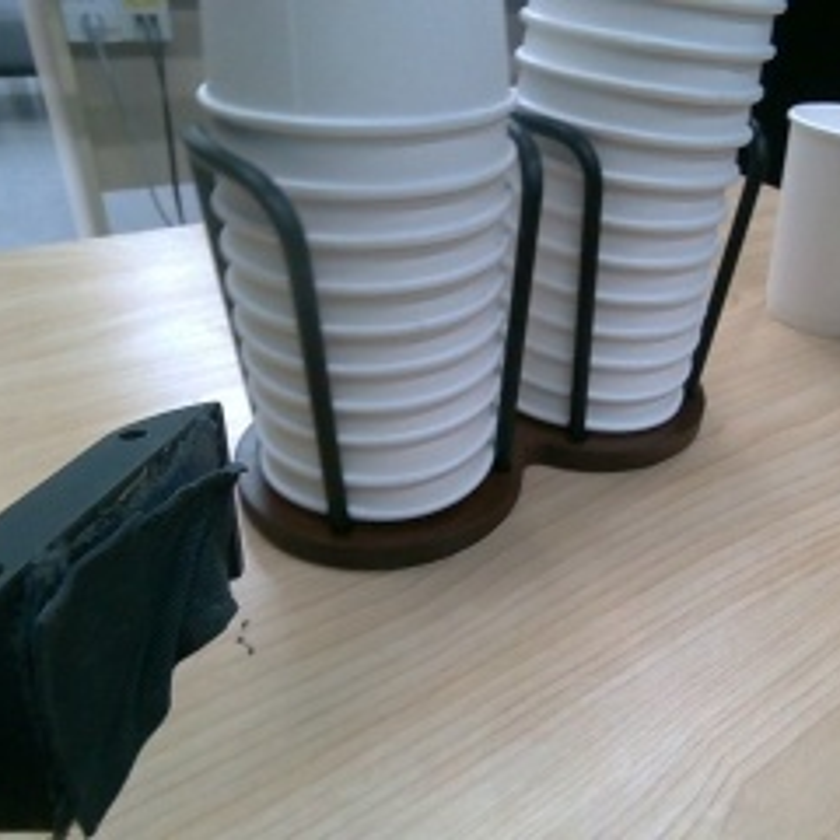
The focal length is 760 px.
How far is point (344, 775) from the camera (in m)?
0.193
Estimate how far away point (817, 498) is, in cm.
30.2
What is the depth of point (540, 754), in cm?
20.2
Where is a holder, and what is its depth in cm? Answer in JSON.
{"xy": [334, 540], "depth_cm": 24.6}
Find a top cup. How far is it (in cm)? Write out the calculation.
Location: (372, 61)
Edges: (208, 64), (509, 64)
Apparent span = 509 - 208 = 301 px
Real span ≈ 7.6 cm
Distance from the camera = focal length * real span / apparent span = 760 * 7.6 / 301 = 19.2 cm
